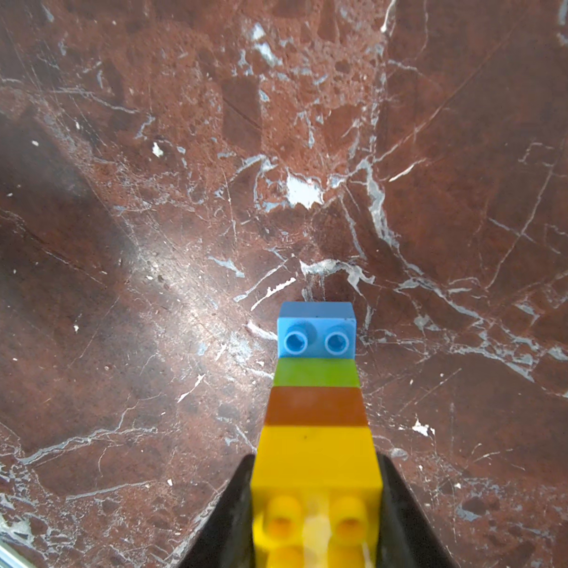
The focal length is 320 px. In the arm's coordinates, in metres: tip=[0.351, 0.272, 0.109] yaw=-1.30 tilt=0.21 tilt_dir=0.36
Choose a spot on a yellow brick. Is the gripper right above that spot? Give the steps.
Yellow brick: pixel (315, 476)
Where the gripper would land: (315, 468)
Error right in the image ≈ 0.000 m
Error up in the image ≈ 0.011 m, ignoring height (the point only appears below the landing spot because of the viewpoint)
Image right, in the arm's axes = (cos(yaw), sin(yaw)) = (cos(-1.30), sin(-1.30)) = (0.267, -0.964)
Image up, in the arm's axes = (-sin(yaw), cos(yaw)) = (0.964, 0.267)
Move = error right * image right + error up * image up = 0.000 * (0.267, -0.964) + 0.011 * (0.964, 0.267) = (0.011, 0.003) m
Goal = tip + move = (0.351, 0.272) + (0.011, 0.003) = (0.362, 0.275) m
Distance to move = sqrt(0.011^2 + 0.003^2) = 0.011 m
Lined up (within 0.02 m)? 0.011 < 0.02, so yes
